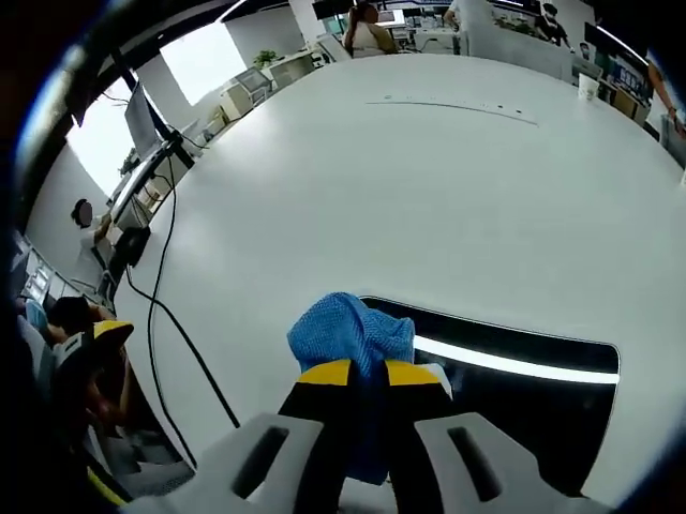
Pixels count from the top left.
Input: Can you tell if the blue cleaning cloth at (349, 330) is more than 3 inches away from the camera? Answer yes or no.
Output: yes
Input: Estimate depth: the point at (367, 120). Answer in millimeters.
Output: approx. 296 millimeters
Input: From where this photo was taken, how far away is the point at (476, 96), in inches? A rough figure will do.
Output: approx. 11 inches
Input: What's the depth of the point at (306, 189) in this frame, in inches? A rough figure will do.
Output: approx. 9 inches
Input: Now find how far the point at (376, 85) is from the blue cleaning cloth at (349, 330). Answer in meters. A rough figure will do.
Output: approx. 0.52 meters
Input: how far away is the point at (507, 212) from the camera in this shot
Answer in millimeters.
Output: approx. 159 millimeters
